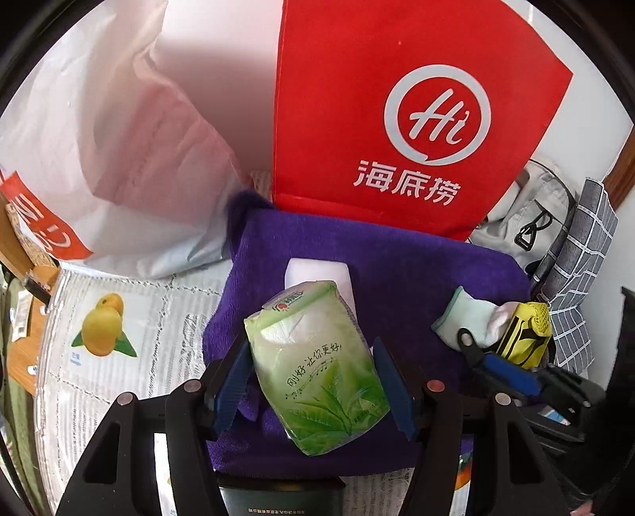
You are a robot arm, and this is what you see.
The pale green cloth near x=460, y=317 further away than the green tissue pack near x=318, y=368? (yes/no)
Yes.
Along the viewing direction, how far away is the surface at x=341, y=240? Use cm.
Around 21.9 centimeters.
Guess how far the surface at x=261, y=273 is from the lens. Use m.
Around 0.192 meters.
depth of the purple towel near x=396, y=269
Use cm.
Around 23.3 centimeters.
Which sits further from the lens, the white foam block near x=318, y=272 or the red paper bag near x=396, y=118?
The white foam block.
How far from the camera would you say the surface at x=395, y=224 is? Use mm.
Around 223 millimeters.
